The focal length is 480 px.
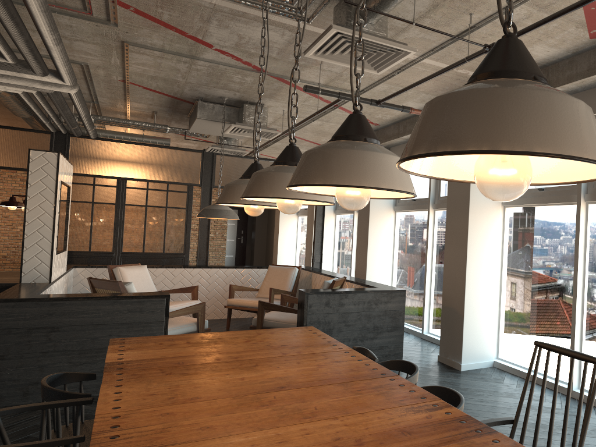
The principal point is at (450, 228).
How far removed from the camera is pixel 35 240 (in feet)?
15.3

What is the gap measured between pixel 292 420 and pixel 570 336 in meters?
3.54

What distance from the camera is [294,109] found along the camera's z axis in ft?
21.7

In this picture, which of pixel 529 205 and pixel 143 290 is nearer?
pixel 529 205

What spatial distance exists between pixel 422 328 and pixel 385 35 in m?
4.50

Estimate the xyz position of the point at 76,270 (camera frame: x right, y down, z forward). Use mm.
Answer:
(-5154, 577, 6656)

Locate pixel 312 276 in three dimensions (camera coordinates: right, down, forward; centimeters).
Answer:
(-222, 76, 774)

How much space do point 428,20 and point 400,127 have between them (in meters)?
3.41

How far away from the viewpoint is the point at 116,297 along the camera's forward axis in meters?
4.07

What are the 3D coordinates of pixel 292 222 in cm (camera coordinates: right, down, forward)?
(-412, -15, 1253)

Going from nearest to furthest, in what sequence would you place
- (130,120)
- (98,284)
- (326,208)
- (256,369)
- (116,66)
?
(256,369)
(98,284)
(116,66)
(130,120)
(326,208)

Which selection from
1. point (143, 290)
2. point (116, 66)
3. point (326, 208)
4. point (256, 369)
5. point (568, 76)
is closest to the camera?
point (256, 369)

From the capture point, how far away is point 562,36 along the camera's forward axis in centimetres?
388

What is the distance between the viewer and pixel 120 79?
5600mm

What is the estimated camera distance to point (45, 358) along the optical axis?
3.82m

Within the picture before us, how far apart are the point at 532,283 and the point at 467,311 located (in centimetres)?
78

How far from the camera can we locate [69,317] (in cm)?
390

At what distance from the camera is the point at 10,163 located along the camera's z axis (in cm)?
684

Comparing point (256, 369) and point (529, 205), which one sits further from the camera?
point (529, 205)

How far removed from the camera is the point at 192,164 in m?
8.10

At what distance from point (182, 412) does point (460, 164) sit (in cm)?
143

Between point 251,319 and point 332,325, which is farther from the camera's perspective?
point 251,319

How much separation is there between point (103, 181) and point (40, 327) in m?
5.48
